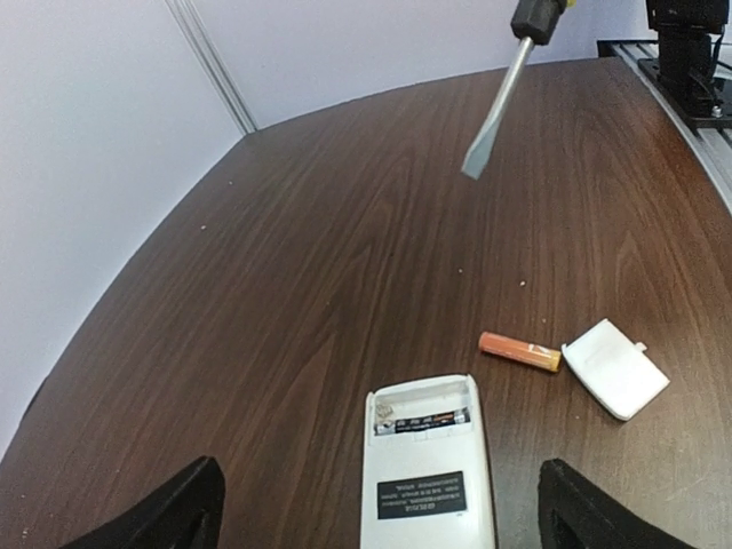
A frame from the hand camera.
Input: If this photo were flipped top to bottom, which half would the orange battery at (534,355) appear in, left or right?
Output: Right
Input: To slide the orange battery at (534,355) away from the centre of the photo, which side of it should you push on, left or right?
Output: Left
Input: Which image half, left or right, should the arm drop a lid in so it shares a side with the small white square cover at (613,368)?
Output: Right
